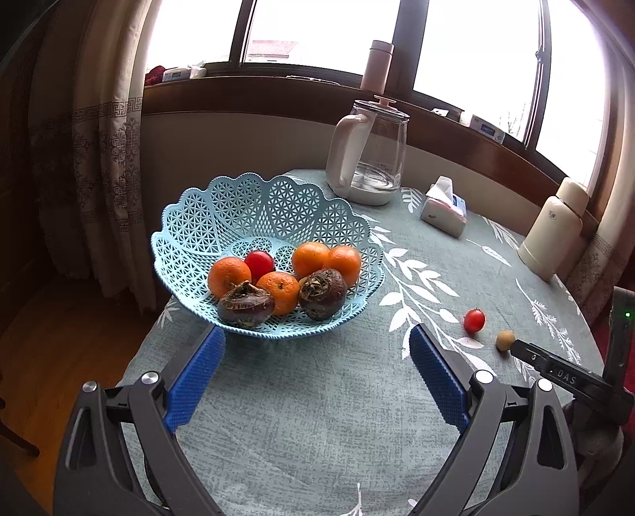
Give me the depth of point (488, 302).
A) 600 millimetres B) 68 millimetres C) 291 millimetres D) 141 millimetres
C
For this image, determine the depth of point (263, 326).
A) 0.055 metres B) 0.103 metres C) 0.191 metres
C
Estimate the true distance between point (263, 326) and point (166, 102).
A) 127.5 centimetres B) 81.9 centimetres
B
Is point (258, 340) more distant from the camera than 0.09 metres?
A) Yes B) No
A
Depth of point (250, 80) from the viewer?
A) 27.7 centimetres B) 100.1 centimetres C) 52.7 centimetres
C
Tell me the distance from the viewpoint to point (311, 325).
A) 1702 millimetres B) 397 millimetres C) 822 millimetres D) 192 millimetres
D
